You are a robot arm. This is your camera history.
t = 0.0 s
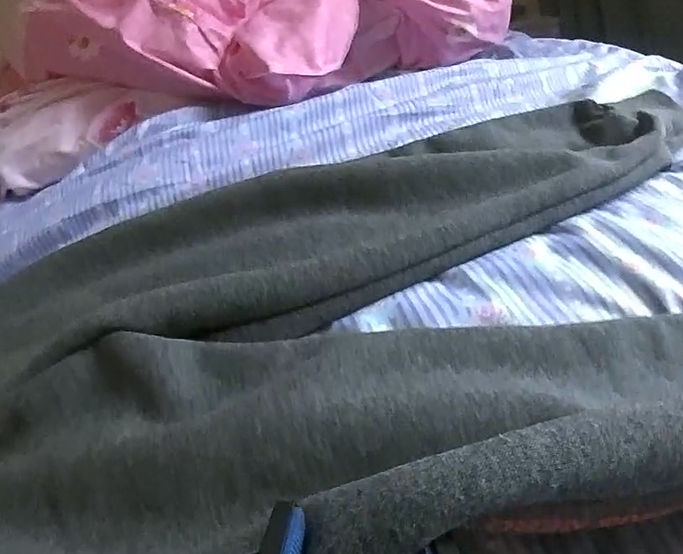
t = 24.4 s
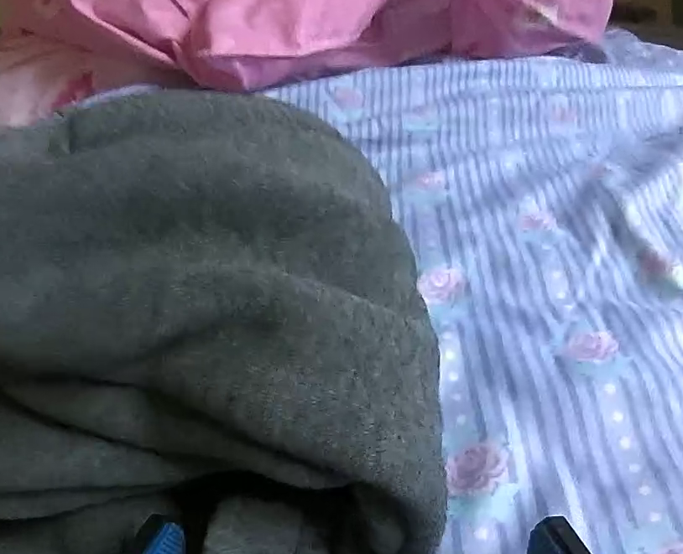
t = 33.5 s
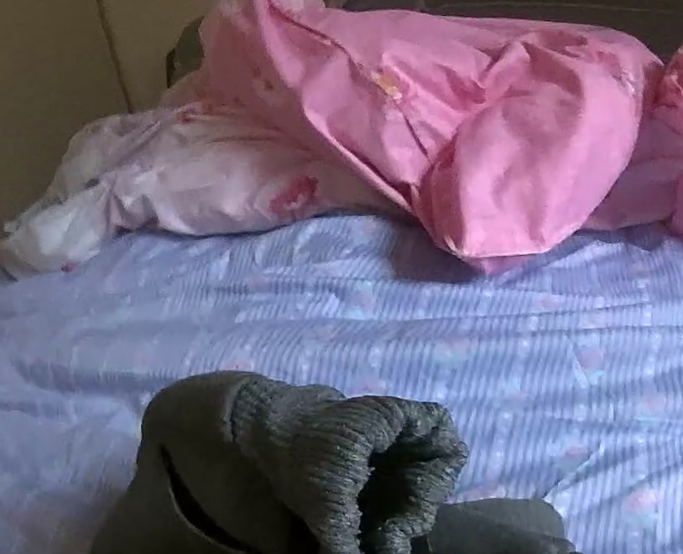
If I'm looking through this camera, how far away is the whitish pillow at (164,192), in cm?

By my estimate, the whitish pillow at (164,192) is 65.2 centimetres from the camera.

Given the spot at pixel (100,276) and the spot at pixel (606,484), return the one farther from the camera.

Ranking the spot at pixel (100,276) and the spot at pixel (606,484) by depth, the farther comes out as the spot at pixel (100,276).

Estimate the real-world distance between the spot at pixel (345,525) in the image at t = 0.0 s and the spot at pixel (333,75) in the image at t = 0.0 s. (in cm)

The vector from the spot at pixel (345,525) in the image at t = 0.0 s to the spot at pixel (333,75) in the image at t = 0.0 s has a length of 81.0 centimetres.

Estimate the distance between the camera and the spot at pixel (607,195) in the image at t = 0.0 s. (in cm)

The camera's distance to the spot at pixel (607,195) in the image at t = 0.0 s comes out to 33.1 centimetres.

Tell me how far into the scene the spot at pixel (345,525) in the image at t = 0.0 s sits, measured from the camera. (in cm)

The spot at pixel (345,525) in the image at t = 0.0 s sits 10.2 centimetres from the camera.

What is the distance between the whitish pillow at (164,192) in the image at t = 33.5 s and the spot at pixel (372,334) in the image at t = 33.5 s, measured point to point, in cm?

Taking depth into account, the whitish pillow at (164,192) in the image at t = 33.5 s and the spot at pixel (372,334) in the image at t = 33.5 s are 40.2 centimetres apart.

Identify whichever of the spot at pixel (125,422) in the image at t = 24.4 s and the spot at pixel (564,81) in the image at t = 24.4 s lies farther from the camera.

Between the spot at pixel (125,422) in the image at t = 24.4 s and the spot at pixel (564,81) in the image at t = 24.4 s, the object deeper in the scene is the spot at pixel (564,81) in the image at t = 24.4 s.

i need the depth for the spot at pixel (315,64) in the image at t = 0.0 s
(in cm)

Relative to the camera, the spot at pixel (315,64) in the image at t = 0.0 s sits at a depth of 64.2 centimetres.

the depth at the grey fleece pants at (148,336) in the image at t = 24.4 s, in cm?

The grey fleece pants at (148,336) in the image at t = 24.4 s sits 9.0 centimetres from the camera.

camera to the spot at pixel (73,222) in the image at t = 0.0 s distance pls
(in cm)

From the lens, the spot at pixel (73,222) in the image at t = 0.0 s is about 46.4 centimetres away.

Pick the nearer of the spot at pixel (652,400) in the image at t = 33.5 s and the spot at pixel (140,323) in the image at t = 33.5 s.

Out of the spot at pixel (652,400) in the image at t = 33.5 s and the spot at pixel (140,323) in the image at t = 33.5 s, closest to the camera is the spot at pixel (652,400) in the image at t = 33.5 s.

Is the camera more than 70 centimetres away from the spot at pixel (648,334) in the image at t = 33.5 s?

no

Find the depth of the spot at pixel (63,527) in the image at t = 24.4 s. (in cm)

Along the camera's viewing axis, the spot at pixel (63,527) in the image at t = 24.4 s is 10.2 centimetres out.

